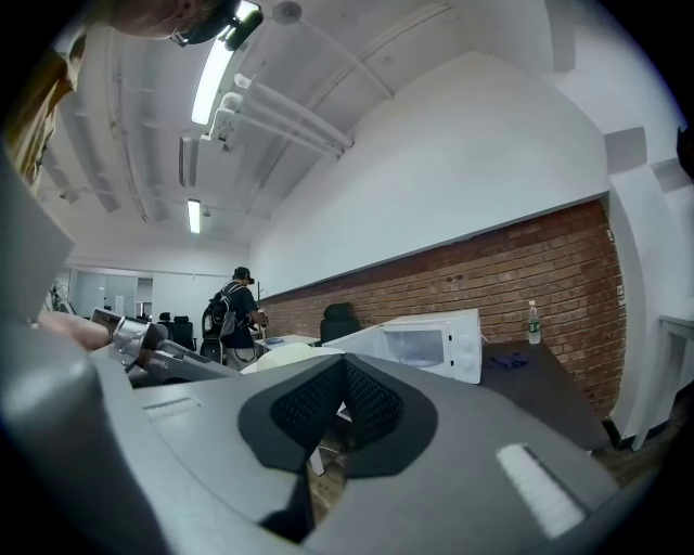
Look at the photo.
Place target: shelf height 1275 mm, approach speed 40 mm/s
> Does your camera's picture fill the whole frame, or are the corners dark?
The corners are dark.
> Point <418, 165> and point <220, 195>: which of them is farther from the lens?
point <220, 195>
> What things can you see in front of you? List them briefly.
A microwave, a clear bottle, a dark table, office chairs, a person with a backpack, a brick wall and ceiling lights.
> How far apart are the microwave seen at <428, 343> and point <451, 269> in real space, point to point, in m? Number only.
0.57
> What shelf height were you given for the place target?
1275 mm
> Which lies at a shorter distance from the camera: the microwave seen at <428, 343> or point <372, 190>?
microwave seen at <428, 343>
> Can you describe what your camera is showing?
A fisheye view past a gripper shows a room with a white microwave by a dark table, a part-brick wall, and a person wearing a backpack in the background.
